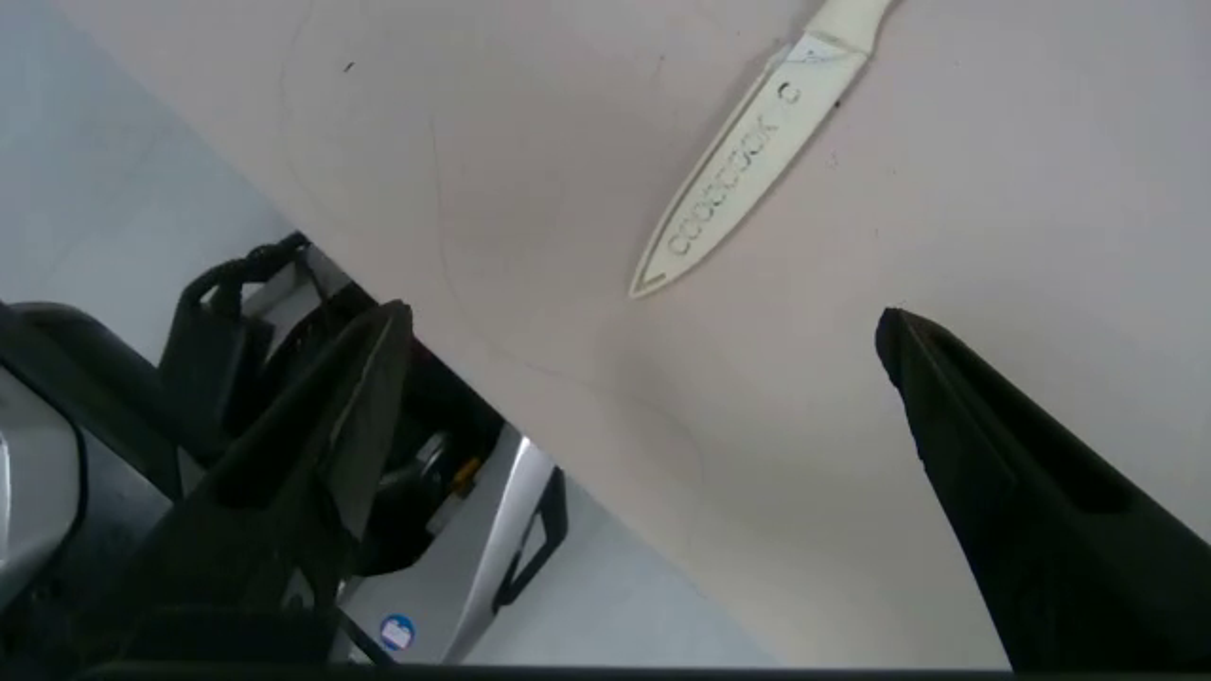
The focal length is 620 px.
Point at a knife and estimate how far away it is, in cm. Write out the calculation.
Location: (780, 112)
Edge pixels: (727, 123), (785, 166)
Apparent span = √((785 − 727)² + (166 − 123)²) = 72 px
Real span ≈ 2.6 cm
Distance = focal length × real span ÷ apparent span = 620 × 2.6 ÷ 72 = 22.4 cm
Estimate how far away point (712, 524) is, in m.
0.23
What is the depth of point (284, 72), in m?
0.24
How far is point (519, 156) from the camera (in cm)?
23.4
